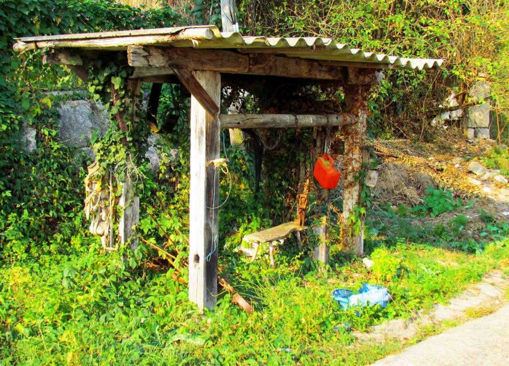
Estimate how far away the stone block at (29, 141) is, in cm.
646.9
